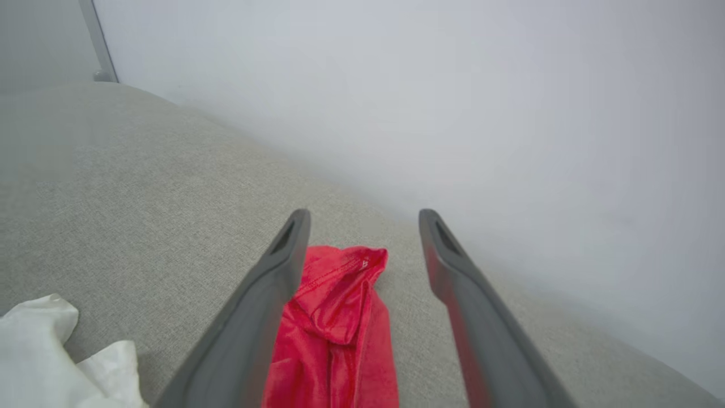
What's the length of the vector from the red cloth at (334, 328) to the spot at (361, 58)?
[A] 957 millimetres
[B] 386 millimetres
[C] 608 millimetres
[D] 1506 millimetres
B
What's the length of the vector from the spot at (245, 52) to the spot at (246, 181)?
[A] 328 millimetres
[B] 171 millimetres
A
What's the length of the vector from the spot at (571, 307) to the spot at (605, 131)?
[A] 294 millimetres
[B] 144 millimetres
A
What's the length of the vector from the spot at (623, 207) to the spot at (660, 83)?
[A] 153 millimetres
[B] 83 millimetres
A
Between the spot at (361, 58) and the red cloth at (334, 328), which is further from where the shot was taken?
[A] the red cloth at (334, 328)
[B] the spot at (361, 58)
B
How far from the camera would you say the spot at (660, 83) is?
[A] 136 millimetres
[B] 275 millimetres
B
